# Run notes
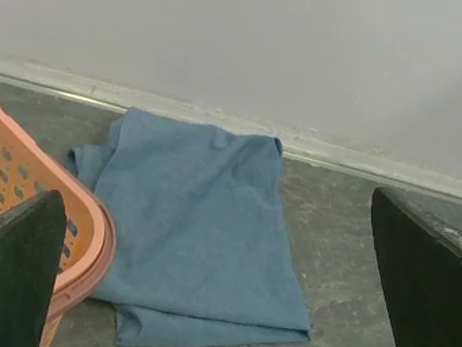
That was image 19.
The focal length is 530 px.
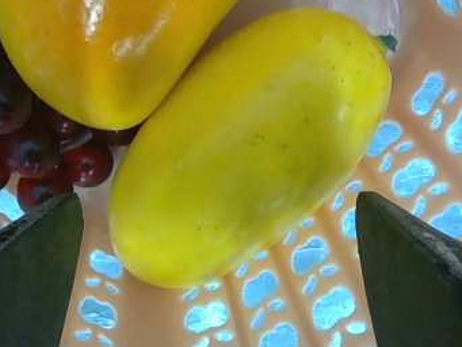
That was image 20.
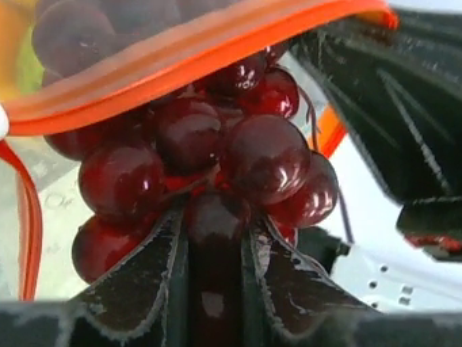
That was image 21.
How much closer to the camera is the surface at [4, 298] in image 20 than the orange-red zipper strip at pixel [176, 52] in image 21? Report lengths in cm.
2.4 centimeters

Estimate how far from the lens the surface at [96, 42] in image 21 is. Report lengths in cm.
12.8 centimeters

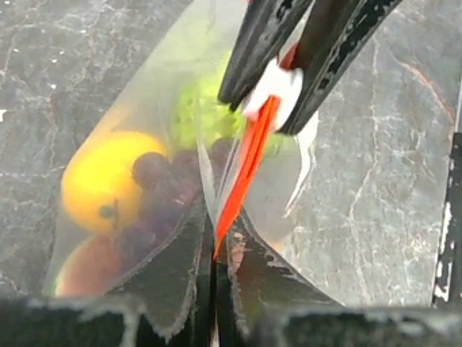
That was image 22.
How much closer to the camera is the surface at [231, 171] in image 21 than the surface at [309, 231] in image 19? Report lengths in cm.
56.4 centimeters

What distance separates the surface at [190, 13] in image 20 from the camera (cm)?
13.2 centimeters

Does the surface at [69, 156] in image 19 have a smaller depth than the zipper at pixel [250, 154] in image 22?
Nope

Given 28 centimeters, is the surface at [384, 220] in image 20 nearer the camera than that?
Yep

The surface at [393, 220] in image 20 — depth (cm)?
11.9 centimeters

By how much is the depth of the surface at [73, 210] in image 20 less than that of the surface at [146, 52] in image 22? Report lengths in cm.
30.8 centimeters

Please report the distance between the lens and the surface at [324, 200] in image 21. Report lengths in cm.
13.9 centimeters

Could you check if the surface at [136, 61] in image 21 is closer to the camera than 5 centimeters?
Nope

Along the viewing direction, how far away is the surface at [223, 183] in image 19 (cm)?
66.6 centimeters

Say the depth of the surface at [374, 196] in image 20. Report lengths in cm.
13.7 centimeters

